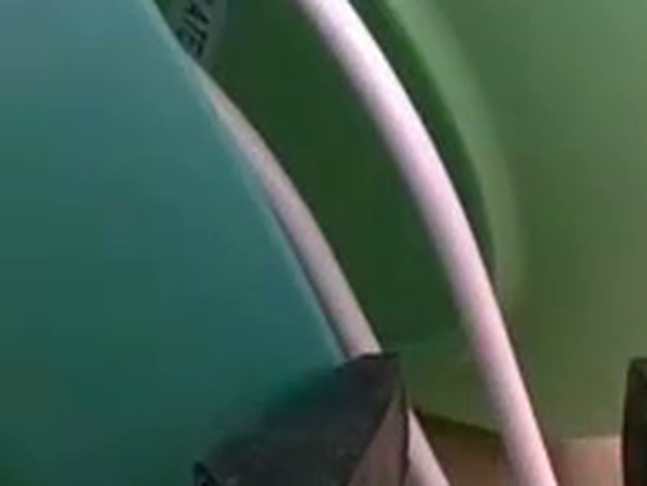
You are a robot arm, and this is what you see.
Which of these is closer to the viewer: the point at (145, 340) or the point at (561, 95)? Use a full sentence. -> From the camera's viewpoint, the closer of the point at (145, 340) and the point at (561, 95) is the point at (145, 340).
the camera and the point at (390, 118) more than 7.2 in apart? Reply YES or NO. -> NO
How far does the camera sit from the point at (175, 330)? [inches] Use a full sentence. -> From where the picture was taken, the point at (175, 330) is about 3.7 in away.
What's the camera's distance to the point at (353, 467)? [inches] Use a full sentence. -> In this image, the depth of the point at (353, 467) is roughly 3.1 in.
